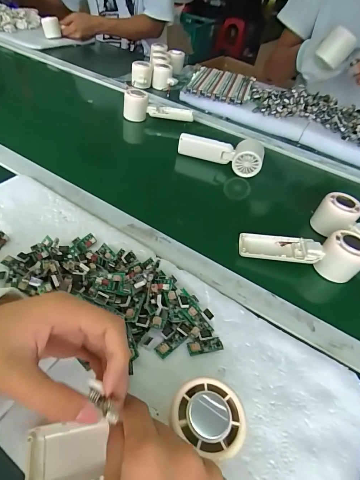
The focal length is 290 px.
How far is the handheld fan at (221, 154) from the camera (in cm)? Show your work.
Edge pixels: (177, 152), (263, 160)
Physical size ~ 17.5 cm
Size in pixels = sqrt((263 - 177)**2 + (160 - 152)**2) = 86 px
Depth = focal length * physical size / size in pixels = 290 * 17.5 / 86 = 59.0 cm
